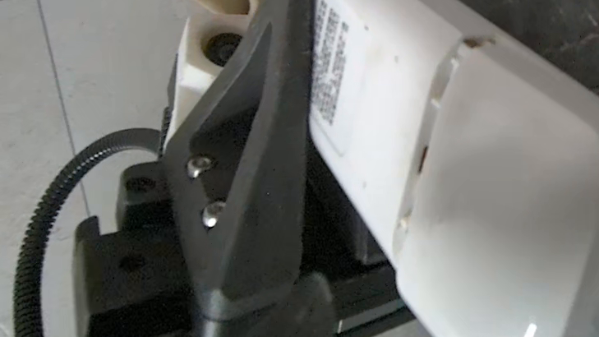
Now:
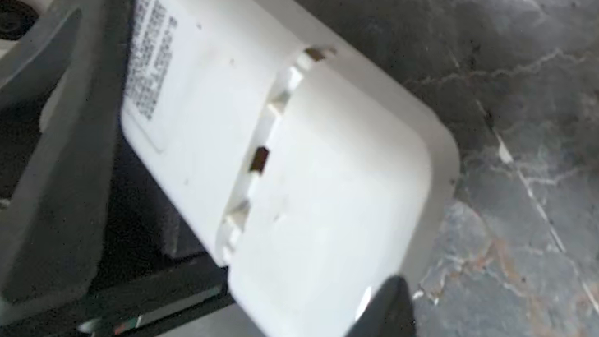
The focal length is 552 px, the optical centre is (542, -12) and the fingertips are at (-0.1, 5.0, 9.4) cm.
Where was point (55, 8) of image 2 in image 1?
[253, 26]
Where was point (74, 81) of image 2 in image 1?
[269, 90]
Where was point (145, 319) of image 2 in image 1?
[346, 324]
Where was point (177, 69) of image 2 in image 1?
[350, 72]
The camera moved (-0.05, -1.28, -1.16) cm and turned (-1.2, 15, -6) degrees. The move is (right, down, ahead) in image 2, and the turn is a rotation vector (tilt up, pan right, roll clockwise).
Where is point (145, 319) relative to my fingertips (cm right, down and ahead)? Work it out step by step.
In image 1: (346, 324)
Lens distortion: small, but non-square pixels can throw off triangulation
Estimated depth ≈ 15.5 cm
Right of the camera ≈ -11.1 cm
Down from the camera ≈ 8.7 cm
From the fingertips = (right, down, depth) - fingertips = (-11.1, 8.7, 15.5) - (-0.1, 5.0, 9.4) = (-11.0, 3.7, 6.1) cm
Would closing now pinch that exact spot? no
